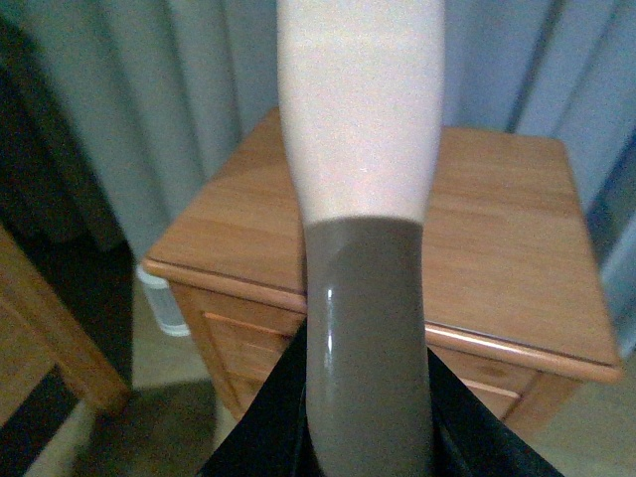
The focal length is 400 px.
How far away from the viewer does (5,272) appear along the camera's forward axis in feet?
1.476

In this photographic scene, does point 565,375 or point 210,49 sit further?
point 210,49

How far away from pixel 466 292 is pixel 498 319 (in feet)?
0.121

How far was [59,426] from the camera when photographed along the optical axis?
0.670m

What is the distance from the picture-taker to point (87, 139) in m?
0.703

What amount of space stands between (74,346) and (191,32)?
1.621 ft

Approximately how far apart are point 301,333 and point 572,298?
1.229 feet

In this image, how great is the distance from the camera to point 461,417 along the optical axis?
0.067 m

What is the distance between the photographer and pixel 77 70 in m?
0.625

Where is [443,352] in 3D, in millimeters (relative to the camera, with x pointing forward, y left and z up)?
(368, -117, -102)

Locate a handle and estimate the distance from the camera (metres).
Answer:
(363, 199), 0.079 metres

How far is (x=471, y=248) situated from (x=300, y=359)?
1.237 feet

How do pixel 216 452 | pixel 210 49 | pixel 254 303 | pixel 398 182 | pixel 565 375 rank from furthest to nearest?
pixel 210 49, pixel 254 303, pixel 565 375, pixel 398 182, pixel 216 452

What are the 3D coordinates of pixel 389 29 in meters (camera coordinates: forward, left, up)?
(0.084, -0.015, 0.046)

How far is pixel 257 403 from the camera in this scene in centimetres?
6.9

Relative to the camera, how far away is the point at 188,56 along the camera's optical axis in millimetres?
633

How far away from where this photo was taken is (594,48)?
1.620 ft
